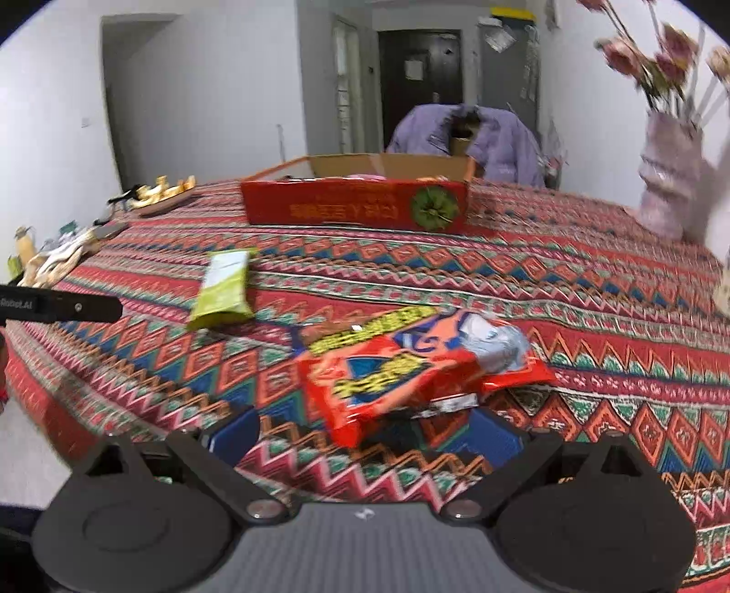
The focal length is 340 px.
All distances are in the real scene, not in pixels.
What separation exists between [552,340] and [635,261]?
0.260m

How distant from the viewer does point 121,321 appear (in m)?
0.290

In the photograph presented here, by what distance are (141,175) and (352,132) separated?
2727 millimetres

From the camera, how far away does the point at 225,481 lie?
63 millimetres

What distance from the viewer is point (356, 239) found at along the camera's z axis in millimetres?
402

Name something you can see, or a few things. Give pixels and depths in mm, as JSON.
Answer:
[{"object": "red packet", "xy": [411, 365], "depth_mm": 186}]

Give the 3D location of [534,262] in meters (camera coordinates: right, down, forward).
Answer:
(0.183, -0.072, 0.336)

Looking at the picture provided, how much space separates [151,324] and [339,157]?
0.480 m

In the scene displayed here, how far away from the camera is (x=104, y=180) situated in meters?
2.009

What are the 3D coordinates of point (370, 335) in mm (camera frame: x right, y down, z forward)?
(2, 4, 214)

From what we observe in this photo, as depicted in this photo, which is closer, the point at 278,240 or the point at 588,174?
the point at 278,240

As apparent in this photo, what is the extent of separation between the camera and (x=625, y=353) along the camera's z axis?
0.213 m

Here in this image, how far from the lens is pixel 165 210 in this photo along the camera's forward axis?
0.657 meters

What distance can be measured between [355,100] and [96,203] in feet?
10.221

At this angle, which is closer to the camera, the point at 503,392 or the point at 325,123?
the point at 503,392

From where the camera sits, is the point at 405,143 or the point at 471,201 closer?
the point at 471,201

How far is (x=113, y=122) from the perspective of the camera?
2.817m

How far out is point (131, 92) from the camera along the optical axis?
2533 millimetres
